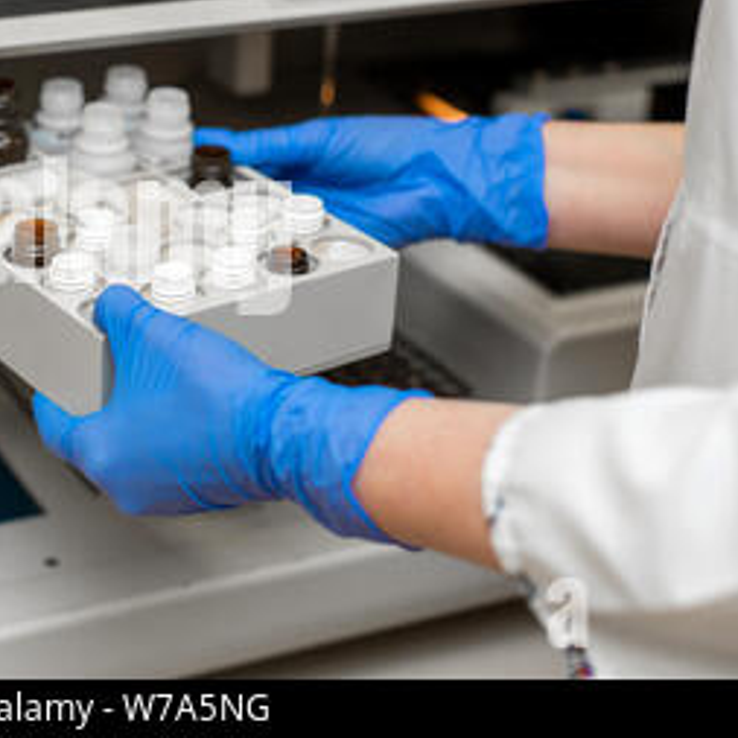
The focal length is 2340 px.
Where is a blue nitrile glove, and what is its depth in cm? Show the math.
Pixel: (217, 424)
Endpoints: (36, 395), (360, 459)
Size in pixels = sqrt((360 - 36)^2 + (459 - 395)^2) = 330 px
True size: about 15.8 cm
Distance from the camera = focal length * true size / size in pixels = 2340 * 15.8 / 330 = 112.0 cm
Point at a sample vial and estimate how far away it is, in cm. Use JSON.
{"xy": [1, 121], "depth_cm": 129.4}
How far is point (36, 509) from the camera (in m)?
1.375
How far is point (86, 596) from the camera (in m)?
1.282
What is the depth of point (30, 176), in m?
1.242
